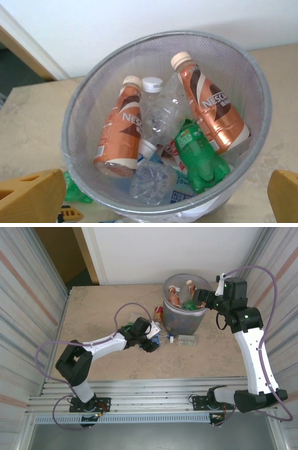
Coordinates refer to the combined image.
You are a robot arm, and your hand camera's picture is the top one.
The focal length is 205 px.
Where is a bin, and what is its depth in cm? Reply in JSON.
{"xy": [259, 93], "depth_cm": 22.6}
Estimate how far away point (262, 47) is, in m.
0.631
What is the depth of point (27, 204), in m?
0.071
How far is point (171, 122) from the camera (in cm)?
32.3
